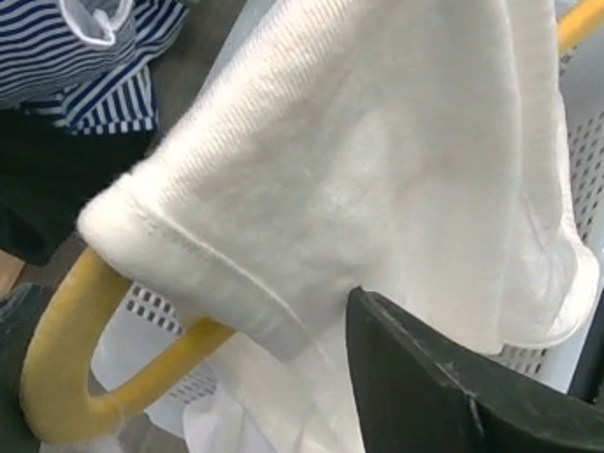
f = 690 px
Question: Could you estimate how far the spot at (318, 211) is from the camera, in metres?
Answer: The depth at the spot at (318, 211) is 0.123 meters.

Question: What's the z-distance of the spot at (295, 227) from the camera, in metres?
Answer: Relative to the camera, the spot at (295, 227) sits at a depth of 0.120 meters.

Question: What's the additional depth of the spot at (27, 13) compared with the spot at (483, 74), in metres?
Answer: The range offset of the spot at (27, 13) beyond the spot at (483, 74) is 0.161 meters.

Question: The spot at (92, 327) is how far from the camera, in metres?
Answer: Along the camera's viewing axis, the spot at (92, 327) is 0.104 meters out.

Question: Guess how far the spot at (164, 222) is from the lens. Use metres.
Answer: The camera sees the spot at (164, 222) at a depth of 0.091 meters.

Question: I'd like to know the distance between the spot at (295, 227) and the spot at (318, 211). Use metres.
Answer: From the spot at (295, 227) to the spot at (318, 211) it is 0.006 meters.

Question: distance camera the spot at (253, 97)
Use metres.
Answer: Along the camera's viewing axis, the spot at (253, 97) is 0.094 meters out.

